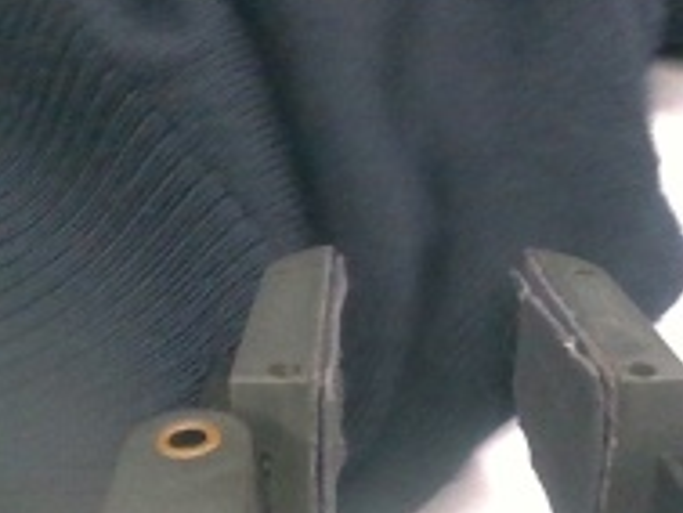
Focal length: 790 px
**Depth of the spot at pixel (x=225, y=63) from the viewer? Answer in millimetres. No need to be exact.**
137 mm.

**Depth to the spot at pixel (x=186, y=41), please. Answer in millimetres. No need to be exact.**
129 mm.

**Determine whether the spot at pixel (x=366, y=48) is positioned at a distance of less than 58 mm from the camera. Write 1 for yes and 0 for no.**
0

